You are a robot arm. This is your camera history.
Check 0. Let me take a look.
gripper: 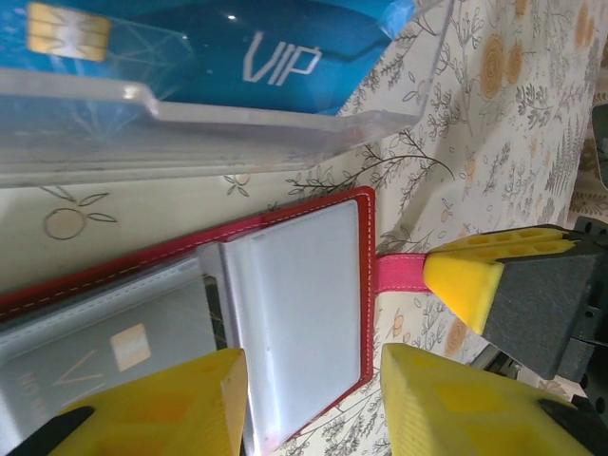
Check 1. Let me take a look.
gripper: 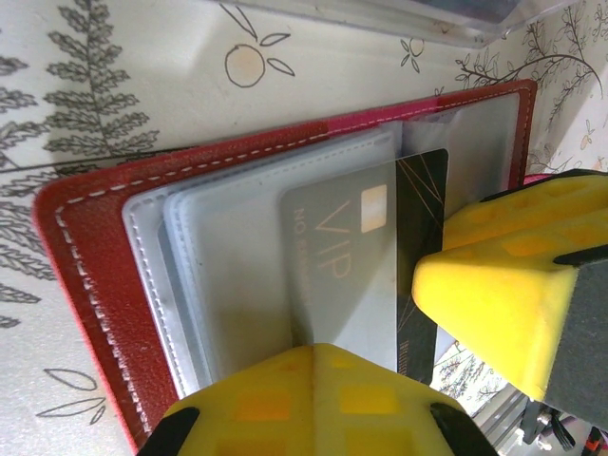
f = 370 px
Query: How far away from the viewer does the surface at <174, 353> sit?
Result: 3.0 in
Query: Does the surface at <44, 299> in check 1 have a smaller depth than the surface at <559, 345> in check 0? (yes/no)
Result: Yes
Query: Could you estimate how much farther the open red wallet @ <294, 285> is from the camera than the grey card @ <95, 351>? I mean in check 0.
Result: 2.0 in
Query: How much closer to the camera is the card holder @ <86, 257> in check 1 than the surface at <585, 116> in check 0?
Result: 16.0 in
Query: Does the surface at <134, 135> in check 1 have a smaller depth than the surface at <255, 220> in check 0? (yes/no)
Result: Yes
